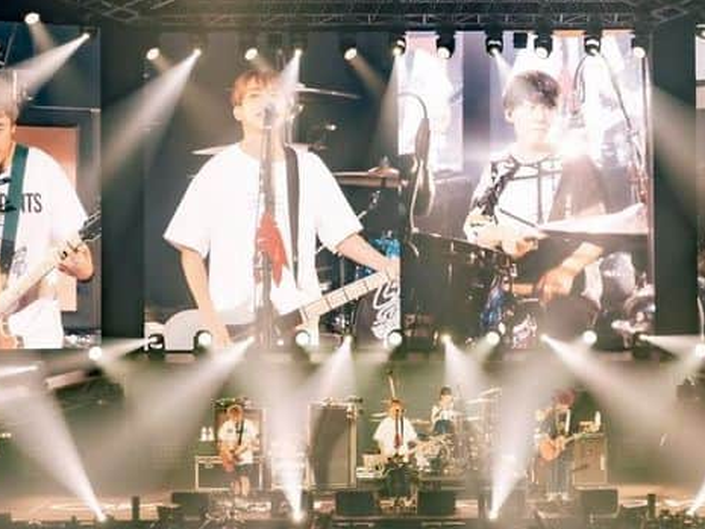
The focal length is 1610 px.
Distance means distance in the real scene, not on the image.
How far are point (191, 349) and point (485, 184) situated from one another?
451cm

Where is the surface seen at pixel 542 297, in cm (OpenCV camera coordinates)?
(255, 45, 2150)

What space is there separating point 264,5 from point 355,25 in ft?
4.14

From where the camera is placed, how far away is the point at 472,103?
71.2 feet

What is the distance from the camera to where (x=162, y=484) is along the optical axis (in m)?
22.0

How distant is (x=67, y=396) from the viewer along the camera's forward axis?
21746 mm

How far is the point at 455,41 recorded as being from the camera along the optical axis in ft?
71.2

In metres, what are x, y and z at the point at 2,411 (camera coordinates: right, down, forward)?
(-4.64, 1.95, 21.51)

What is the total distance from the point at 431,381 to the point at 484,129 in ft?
11.7

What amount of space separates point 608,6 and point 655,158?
2454 millimetres

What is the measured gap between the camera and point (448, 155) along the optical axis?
21.6 metres

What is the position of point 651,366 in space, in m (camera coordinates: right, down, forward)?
(4.09, 1.39, 21.86)

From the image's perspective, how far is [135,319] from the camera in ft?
72.7

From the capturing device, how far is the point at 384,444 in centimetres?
2103

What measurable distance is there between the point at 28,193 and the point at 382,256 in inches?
186

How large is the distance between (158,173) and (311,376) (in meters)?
3.41

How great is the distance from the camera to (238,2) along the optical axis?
2071 centimetres

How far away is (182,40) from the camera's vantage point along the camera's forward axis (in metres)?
21.7
